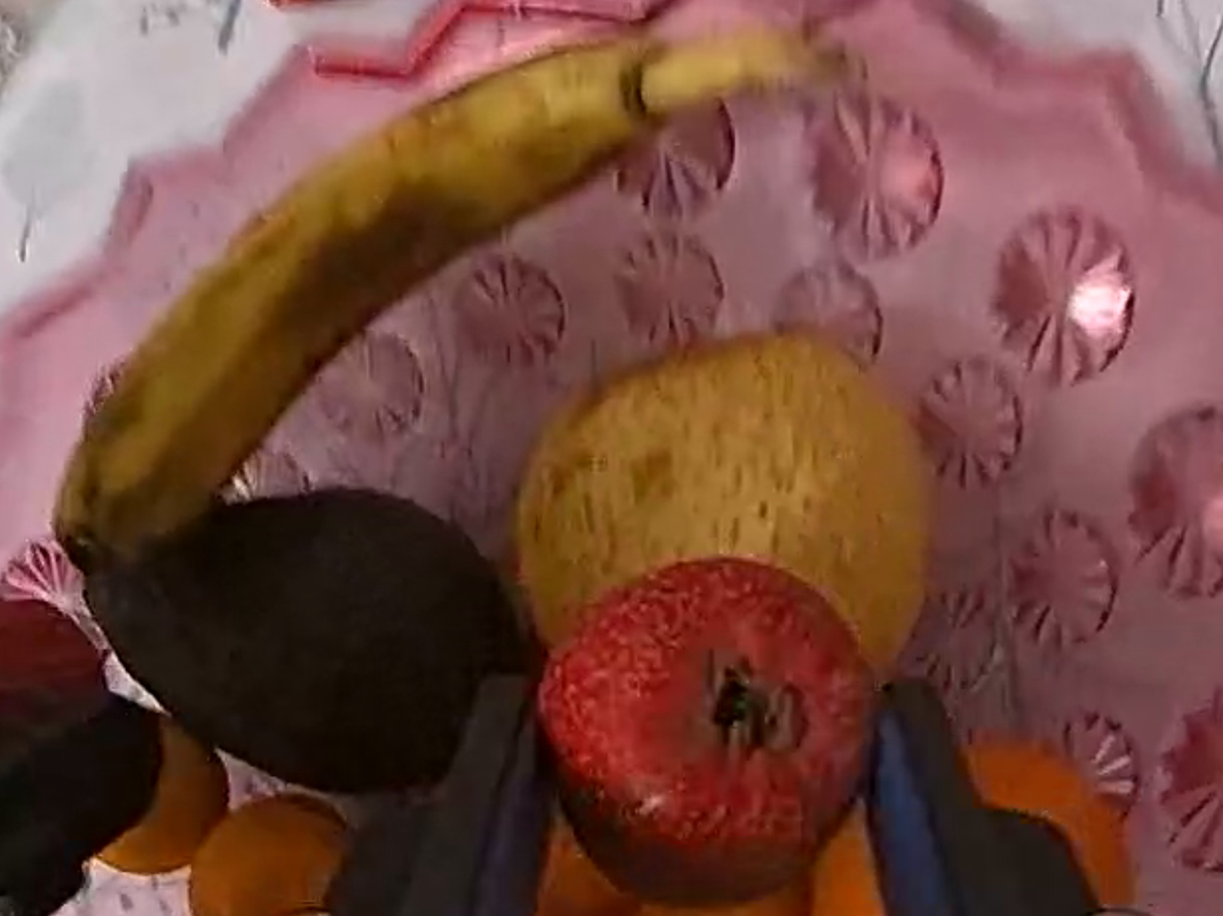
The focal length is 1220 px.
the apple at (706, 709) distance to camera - 10.5 cm
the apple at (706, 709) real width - 3.0 cm
